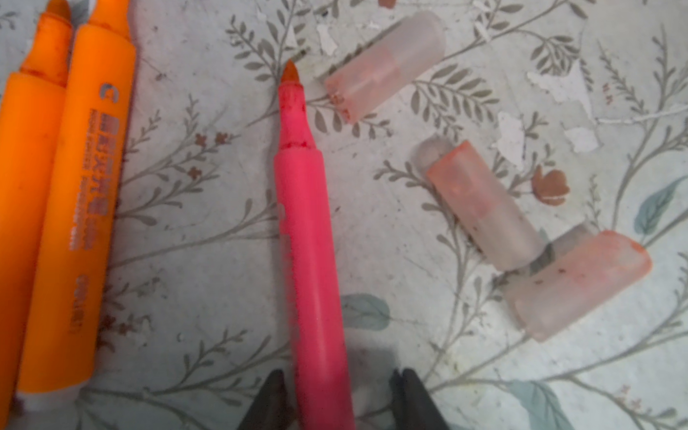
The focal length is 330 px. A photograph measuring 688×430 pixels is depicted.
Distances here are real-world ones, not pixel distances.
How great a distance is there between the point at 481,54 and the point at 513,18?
0.055ft

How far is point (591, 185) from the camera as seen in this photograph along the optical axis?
10.7 cm

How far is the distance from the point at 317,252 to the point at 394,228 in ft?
0.091

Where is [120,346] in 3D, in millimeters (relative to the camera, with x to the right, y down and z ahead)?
(-67, 37, 99)

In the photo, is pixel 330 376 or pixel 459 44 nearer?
pixel 330 376

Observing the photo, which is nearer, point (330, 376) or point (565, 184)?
point (330, 376)

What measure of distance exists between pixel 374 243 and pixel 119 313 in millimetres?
80

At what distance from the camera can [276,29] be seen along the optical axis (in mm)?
106

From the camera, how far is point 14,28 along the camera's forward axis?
10.3 cm

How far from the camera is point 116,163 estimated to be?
97mm

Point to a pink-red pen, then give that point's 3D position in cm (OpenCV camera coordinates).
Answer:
[307, 222], at (-1.0, 0.2, 8.9)

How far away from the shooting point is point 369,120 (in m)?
0.106

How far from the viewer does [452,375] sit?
10.2 centimetres

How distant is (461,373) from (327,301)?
0.049m

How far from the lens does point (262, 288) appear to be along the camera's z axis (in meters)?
0.101

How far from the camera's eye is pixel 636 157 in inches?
4.23

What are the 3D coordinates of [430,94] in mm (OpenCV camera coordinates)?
(28, -37, 106)
